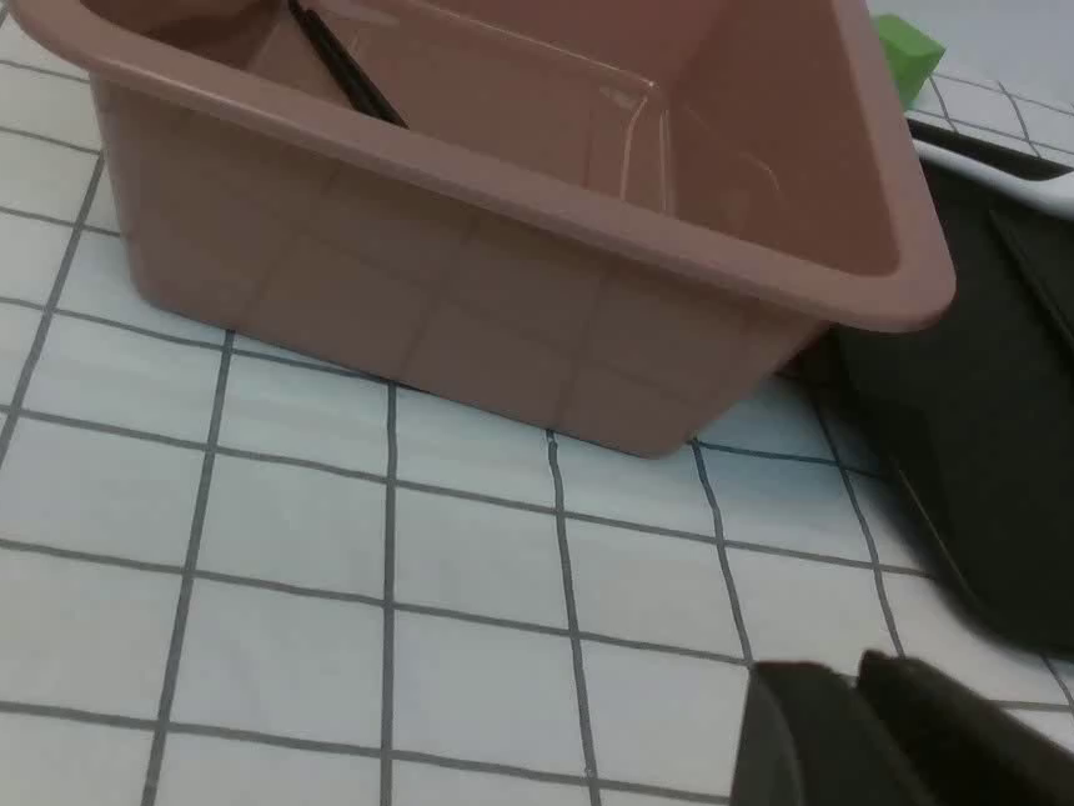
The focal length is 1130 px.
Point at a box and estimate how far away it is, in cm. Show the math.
Pixel: (476, 288)
Opposite edges: (120, 228), (940, 228)
Apparent size = 940 - 120 = 820 px
Physical size ≈ 20.4 cm
Depth = focal length * physical size / apparent size = 1130 * 20.4 / 820 = 28.1 cm
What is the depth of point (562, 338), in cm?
28.5
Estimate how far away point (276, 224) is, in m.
0.27
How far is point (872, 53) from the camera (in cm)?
34.8
